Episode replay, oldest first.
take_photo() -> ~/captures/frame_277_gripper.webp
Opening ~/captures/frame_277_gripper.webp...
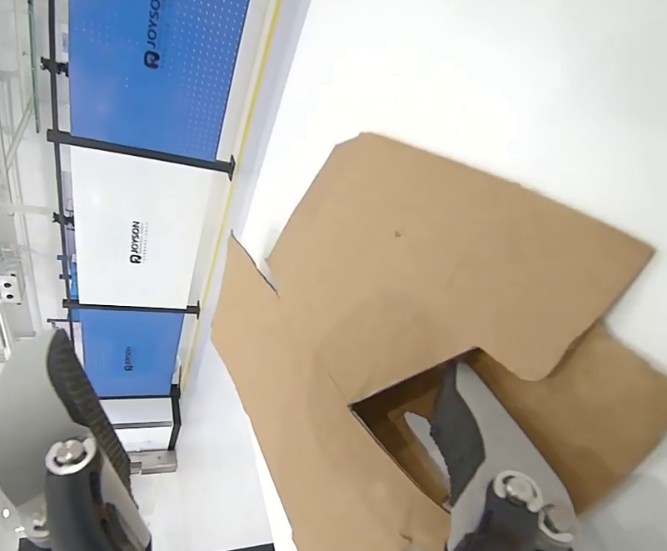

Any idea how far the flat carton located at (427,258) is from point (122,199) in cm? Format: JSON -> {"answer_cm": 291}
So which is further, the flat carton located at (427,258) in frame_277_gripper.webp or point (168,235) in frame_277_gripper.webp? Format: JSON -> {"answer": "point (168,235) in frame_277_gripper.webp"}
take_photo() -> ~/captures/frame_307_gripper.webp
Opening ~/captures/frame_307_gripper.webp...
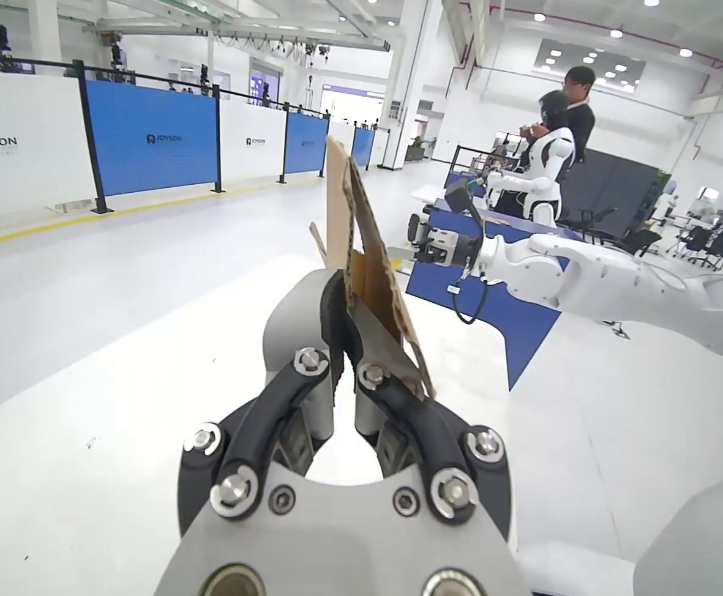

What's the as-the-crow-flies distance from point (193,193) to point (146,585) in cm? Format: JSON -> {"answer_cm": 364}
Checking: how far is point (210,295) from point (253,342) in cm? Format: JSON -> {"answer_cm": 17}
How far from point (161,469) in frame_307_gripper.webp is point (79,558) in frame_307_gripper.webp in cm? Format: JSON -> {"answer_cm": 10}
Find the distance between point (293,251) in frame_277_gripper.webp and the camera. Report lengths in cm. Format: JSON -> {"answer_cm": 22}
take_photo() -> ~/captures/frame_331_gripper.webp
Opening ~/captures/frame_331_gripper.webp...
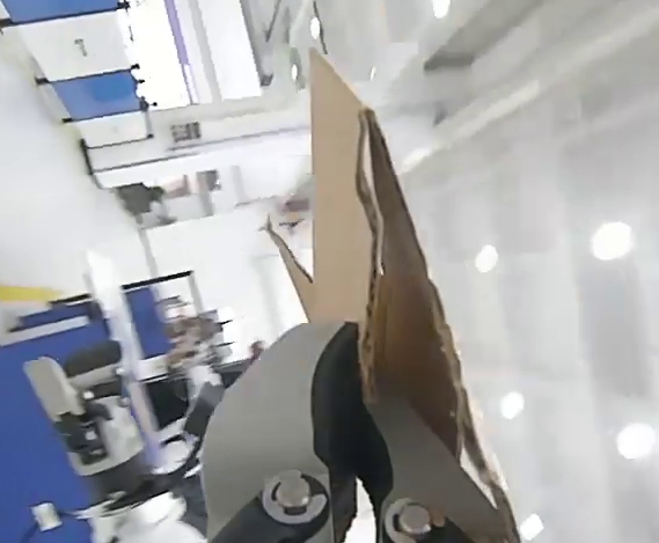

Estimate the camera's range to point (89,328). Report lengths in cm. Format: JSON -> {"answer_cm": 112}
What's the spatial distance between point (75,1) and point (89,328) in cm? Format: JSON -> {"answer_cm": 464}
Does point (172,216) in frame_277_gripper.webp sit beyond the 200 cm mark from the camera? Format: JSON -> {"answer": true}
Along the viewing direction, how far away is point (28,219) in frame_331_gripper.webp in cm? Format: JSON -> {"answer_cm": 419}
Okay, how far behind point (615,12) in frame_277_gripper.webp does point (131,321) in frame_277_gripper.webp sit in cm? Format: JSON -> {"answer_cm": 306}
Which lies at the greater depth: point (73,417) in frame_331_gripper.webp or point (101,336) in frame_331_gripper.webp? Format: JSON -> {"answer": "point (101,336) in frame_331_gripper.webp"}
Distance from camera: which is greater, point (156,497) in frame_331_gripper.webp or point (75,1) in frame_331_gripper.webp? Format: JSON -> {"answer": "point (75,1) in frame_331_gripper.webp"}
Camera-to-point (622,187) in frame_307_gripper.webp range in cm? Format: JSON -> {"answer_cm": 475}
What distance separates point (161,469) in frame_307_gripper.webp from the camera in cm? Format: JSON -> {"answer_cm": 29}
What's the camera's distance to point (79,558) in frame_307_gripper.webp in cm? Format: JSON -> {"answer_cm": 21}
